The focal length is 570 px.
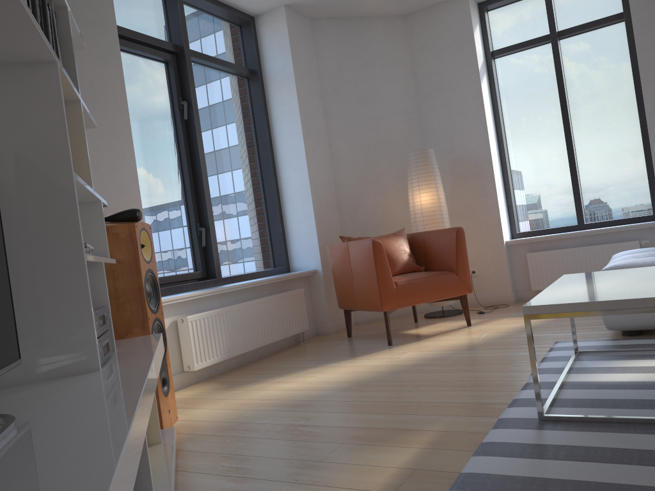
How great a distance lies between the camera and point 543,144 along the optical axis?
5596 millimetres

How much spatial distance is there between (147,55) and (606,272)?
3.43 meters

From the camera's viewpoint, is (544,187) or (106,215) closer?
(106,215)

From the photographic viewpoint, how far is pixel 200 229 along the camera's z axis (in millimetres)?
4363

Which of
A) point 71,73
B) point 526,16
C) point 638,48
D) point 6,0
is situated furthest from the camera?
point 526,16

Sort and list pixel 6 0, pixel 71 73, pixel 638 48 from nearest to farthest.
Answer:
pixel 6 0 < pixel 71 73 < pixel 638 48

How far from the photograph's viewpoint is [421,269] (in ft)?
15.1

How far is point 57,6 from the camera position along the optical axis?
6.81 ft

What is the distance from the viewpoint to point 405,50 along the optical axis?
5.72 m

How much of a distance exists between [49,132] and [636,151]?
5098mm

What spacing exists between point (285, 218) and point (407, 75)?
195cm

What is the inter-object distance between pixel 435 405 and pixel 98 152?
7.41 ft

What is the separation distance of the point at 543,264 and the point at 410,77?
2262 millimetres

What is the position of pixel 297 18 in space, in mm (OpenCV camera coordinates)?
(-282, -2114, 5273)

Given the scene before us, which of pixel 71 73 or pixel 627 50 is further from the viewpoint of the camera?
pixel 627 50

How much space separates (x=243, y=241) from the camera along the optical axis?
492cm

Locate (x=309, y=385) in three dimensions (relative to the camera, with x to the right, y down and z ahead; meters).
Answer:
(-0.11, 0.81, 3.28)

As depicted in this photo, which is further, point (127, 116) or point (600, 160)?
point (600, 160)

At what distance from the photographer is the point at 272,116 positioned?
524 centimetres

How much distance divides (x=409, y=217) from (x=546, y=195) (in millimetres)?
1371

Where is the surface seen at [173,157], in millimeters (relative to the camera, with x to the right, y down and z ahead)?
(-1175, -672, 4333)

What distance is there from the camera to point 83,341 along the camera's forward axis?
5.51 ft

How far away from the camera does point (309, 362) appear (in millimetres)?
3958
